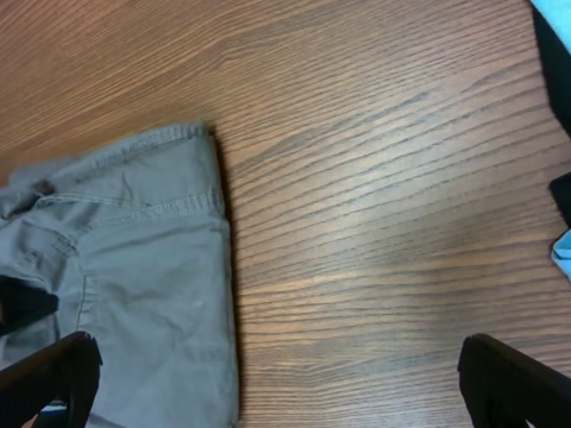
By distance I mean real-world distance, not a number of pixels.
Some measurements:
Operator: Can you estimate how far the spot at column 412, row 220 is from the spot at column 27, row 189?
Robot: 37.4 centimeters.
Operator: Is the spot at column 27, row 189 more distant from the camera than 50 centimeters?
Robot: No.
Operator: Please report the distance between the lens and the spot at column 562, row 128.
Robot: 26.1 centimeters.
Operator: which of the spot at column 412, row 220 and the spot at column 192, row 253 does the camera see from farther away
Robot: The spot at column 192, row 253.
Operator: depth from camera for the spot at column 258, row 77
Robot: 33.2 centimeters.
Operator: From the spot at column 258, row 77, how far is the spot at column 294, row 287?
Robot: 18.3 centimeters.
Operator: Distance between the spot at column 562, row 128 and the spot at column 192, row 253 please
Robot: 30.0 centimeters.
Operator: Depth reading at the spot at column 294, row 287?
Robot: 33.2 centimeters.
